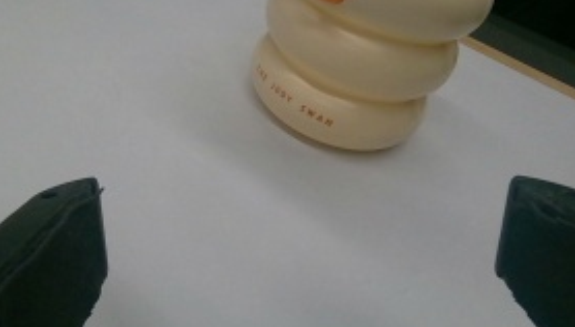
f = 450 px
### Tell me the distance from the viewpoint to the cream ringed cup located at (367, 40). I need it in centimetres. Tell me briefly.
20.2 cm, roughly.

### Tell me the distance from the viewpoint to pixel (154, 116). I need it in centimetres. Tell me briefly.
21.9 cm, roughly.

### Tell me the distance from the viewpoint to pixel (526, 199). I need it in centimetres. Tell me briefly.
8.6 cm, roughly.

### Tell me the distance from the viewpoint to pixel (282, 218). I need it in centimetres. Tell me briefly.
19.6 cm, roughly.

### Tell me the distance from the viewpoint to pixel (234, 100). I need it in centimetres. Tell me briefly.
25.2 cm, roughly.

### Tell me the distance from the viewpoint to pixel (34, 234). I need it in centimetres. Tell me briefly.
6.7 cm, roughly.

